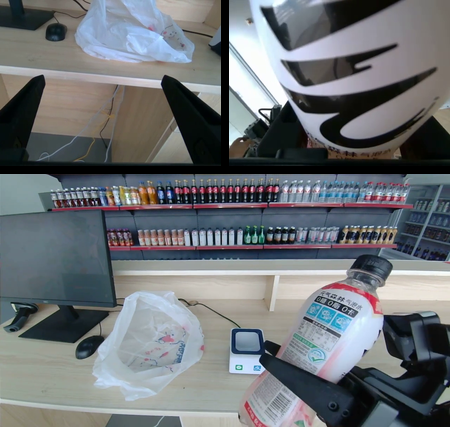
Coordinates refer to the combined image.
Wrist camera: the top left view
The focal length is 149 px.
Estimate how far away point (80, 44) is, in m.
0.34
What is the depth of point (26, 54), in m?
0.31
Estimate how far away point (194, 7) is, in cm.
59.5
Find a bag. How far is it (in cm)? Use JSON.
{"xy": [130, 32], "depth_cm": 24.4}
